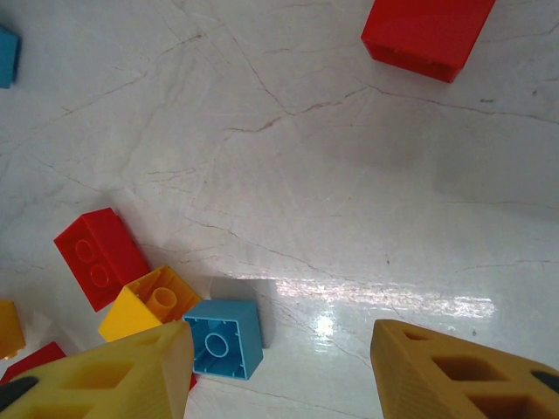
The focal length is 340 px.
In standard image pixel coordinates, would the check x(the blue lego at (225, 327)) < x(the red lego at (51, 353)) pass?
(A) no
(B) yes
(A) no
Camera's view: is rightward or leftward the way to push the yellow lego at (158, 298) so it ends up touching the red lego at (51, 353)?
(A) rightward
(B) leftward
(B) leftward
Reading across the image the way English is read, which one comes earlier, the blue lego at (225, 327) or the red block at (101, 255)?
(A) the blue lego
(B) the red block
(B) the red block
